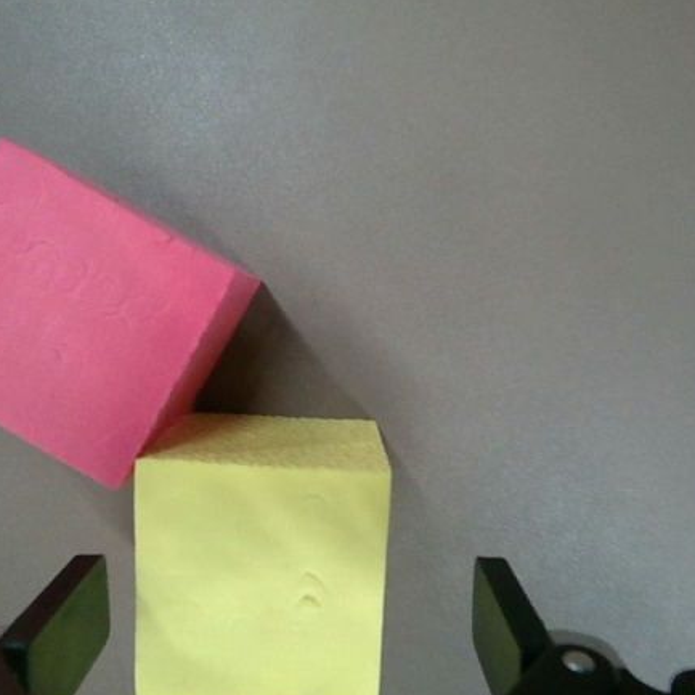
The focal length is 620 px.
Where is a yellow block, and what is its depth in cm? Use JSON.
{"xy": [262, 511], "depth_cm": 14.8}
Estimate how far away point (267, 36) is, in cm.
19.3
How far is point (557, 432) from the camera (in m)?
0.205
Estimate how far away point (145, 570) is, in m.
0.150
